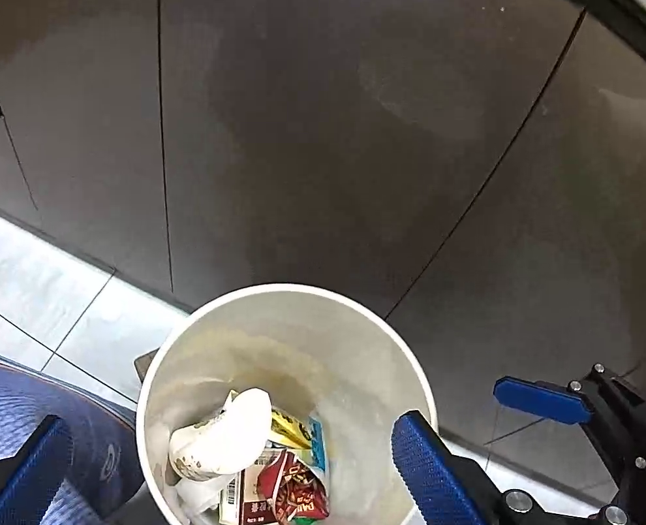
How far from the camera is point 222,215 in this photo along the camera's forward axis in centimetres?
50.0

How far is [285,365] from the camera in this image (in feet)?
1.202

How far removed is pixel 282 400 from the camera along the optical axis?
16.19 inches

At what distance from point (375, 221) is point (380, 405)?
19.3 centimetres

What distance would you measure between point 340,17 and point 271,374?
12.90 inches

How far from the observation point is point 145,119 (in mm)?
415

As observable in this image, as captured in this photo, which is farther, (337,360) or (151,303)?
(151,303)

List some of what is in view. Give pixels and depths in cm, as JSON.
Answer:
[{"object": "white paper cup", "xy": [223, 443], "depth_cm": 25.9}, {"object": "red wrapper", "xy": [292, 495], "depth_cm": 30.2}, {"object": "white round bin", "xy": [383, 341], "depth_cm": 28.7}]

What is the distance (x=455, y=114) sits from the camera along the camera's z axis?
308mm

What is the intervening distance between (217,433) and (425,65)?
323mm

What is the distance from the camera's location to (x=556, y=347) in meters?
0.445

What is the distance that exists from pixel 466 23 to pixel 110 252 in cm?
68.3

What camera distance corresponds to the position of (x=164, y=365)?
0.229 m

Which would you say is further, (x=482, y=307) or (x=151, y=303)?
(x=151, y=303)

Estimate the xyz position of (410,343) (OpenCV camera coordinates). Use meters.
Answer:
(0.127, 0.111, 0.554)

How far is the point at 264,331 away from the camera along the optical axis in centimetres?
31.2

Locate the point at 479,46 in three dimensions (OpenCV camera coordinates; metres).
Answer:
(0.127, -0.164, 0.258)

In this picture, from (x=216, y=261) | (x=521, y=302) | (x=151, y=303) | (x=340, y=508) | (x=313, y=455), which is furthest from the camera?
(x=151, y=303)
